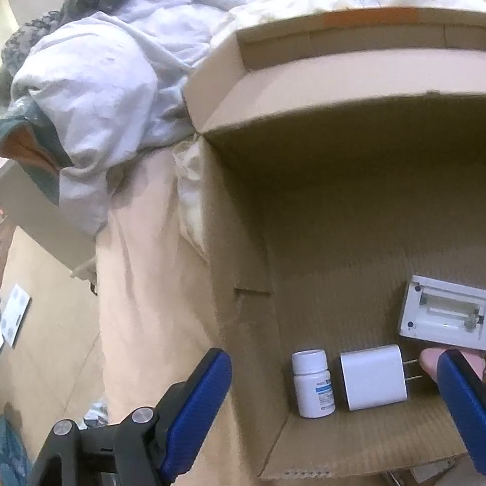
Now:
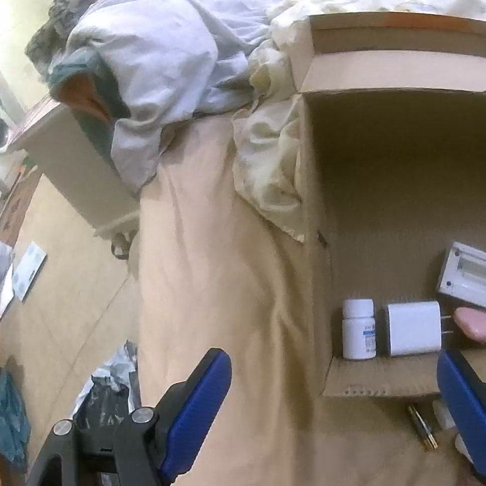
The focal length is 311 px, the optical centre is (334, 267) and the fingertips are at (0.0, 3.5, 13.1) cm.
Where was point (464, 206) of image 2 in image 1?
[425, 226]
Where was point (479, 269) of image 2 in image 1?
[446, 303]
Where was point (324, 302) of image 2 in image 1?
[262, 362]
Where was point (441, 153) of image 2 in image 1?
[394, 167]
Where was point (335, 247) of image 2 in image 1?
[279, 292]
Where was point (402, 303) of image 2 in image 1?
[358, 351]
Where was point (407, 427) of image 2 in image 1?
[376, 484]
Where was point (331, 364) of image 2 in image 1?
[284, 426]
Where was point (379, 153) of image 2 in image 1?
[320, 178]
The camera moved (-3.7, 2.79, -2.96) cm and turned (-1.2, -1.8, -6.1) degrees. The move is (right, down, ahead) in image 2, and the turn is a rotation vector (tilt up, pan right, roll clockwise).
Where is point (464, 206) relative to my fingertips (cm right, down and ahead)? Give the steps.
In image 1: (425, 226)
Lens distortion: too large to triangulate
Depth by eye ≈ 26.0 cm
Right of the camera ≈ 11.8 cm
Down from the camera ≈ -5.5 cm
Offset = (right, down, depth) − fingertips = (11.8, -5.5, 26.0) − (0.0, 3.5, 13.1) = (11.8, -9.0, 12.9) cm
Would closing now pinch that exact spot? no
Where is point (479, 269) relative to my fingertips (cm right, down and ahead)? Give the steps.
In image 1: (446, 303)
Lens distortion: large, but it mostly cancels out here
With the camera's turn undone = (446, 303) rotated by (1.2, 1.8, 6.1) degrees = (453, 309)
Disparity in y = 309 − 269 = 40 px
Pixels from centre = 309 − 267 = 42 px
Depth = (focal length × move down − pixels from centre × move ahead) ÷ disparity = (311 × 2.79 − 42 × (-2.96)) ÷ 40 = (867.69 − (-124.32)) ÷ 40 = 992.01 ÷ 40 = 24.8 cm
Right of the camera ≈ 12.6 cm
Down from the camera ≈ 0.2 cm
Offset = (right, down, depth) − fingertips = (12.6, 0.2, 24.8) − (0.0, 3.5, 13.1) = (12.6, -3.3, 11.7) cm
Would closing now pinch that exact spot? no
